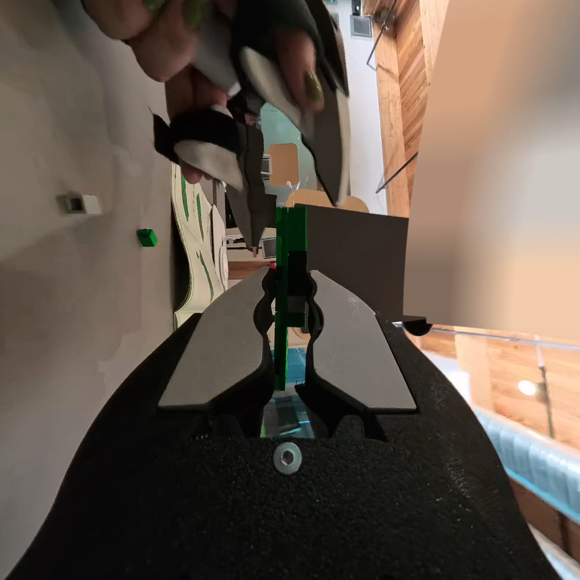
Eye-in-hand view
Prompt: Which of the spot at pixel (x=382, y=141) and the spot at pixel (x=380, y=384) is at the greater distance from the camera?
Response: spot at pixel (x=382, y=141)

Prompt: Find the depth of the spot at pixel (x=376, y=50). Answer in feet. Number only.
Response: 14.4

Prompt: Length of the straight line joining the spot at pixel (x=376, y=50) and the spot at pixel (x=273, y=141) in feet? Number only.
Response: 8.3

